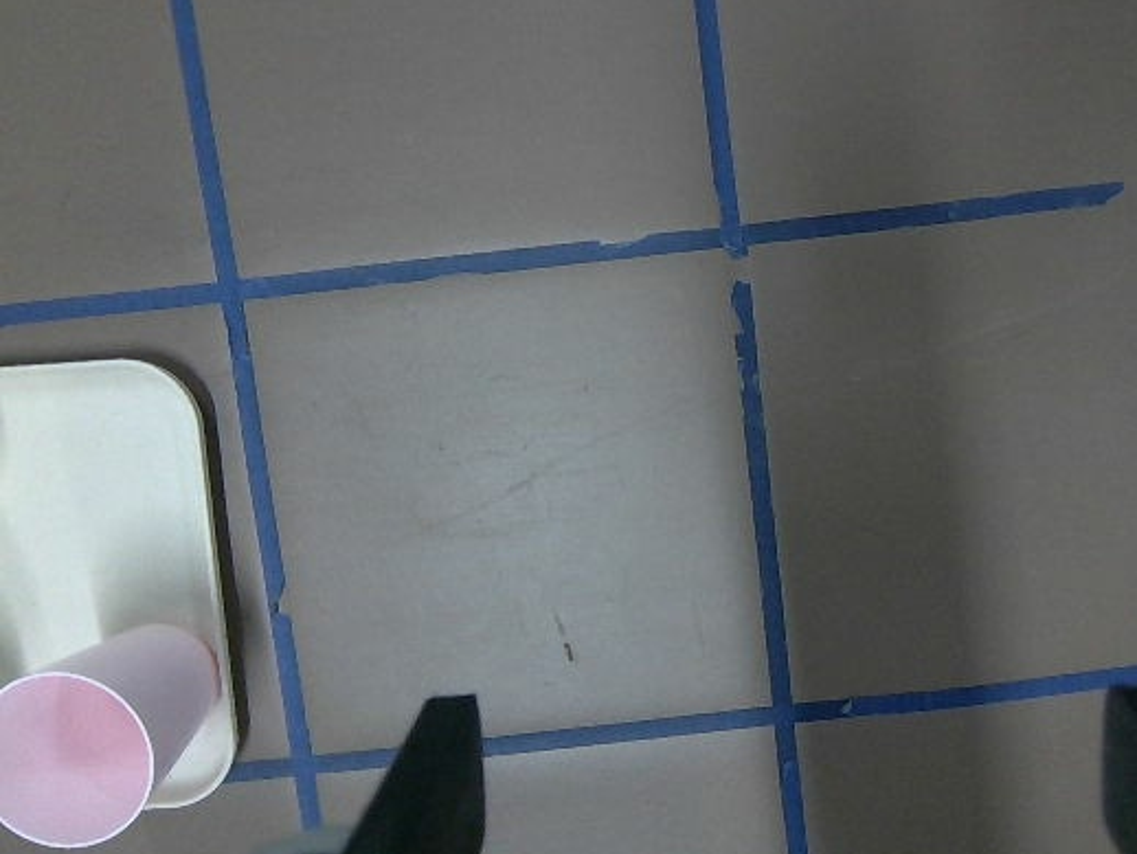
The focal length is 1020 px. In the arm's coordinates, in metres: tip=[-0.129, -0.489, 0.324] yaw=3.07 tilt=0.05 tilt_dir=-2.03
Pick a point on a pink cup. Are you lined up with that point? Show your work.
Pink cup: pixel (77, 758)
Where the gripper would land: (727, 419)
Error right in the image ≈ -0.302 m
Error up in the image ≈ -0.143 m
Image right, in the arm's axes = (cos(yaw), sin(yaw)) = (cos(3.07), sin(3.07)) = (-0.997, 0.072)
Image up, in the arm's axes = (-sin(yaw), cos(yaw)) = (-0.072, -0.997)
Move = error right * image right + error up * image up = -0.302 * (-0.997, 0.072) + (-0.143) * (-0.072, -0.997) = (0.311, 0.121) m
Goal = tip + move = (-0.129, -0.489) + (0.311, 0.121) = (0.182, -0.368) m
Length of the move = sqrt(0.311^2 + 0.121^2) = 0.334 m
Lined up (within 0.02 m)? 0.334 >= 0.02, so no
